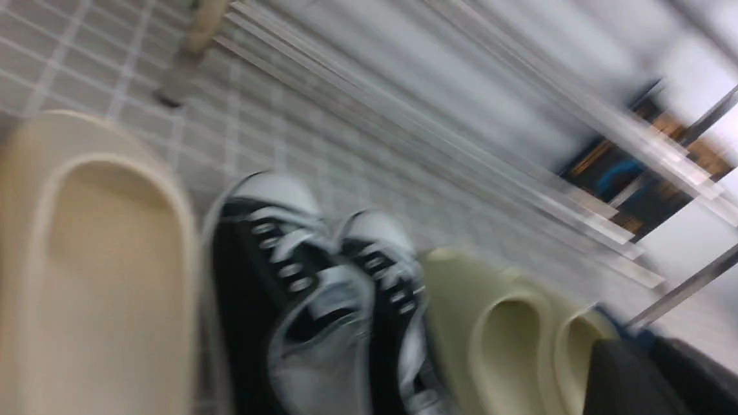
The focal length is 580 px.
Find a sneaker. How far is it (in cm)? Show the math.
Location: (294, 295)
Opposite edges: (211, 321), (370, 315)
Size in the image = √((370 - 211)² + (321 - 315)²) = 159 px
Real size ≈ 10.2 cm
Distance = focal length · real size / size in the image = 580 · 10.2 / 159 = 37.2 cm
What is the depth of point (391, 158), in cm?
74.2
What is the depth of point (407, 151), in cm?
77.9
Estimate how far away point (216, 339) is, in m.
0.369
